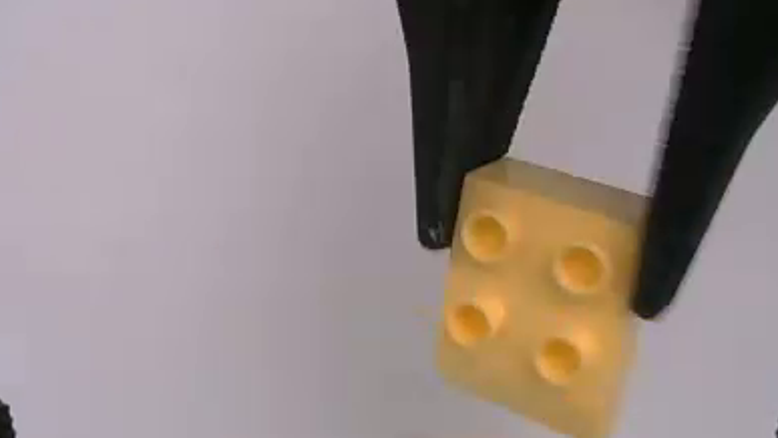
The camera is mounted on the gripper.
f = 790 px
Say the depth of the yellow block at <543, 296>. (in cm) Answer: It's 12 cm away.
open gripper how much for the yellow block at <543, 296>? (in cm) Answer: Around 3 cm across.
